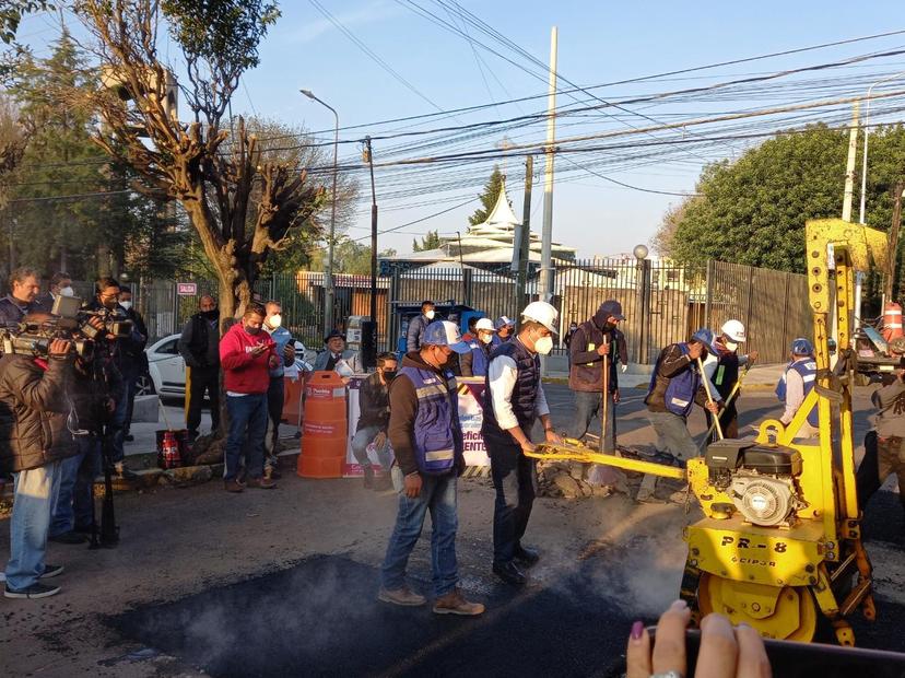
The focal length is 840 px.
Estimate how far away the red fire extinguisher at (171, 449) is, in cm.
875.0
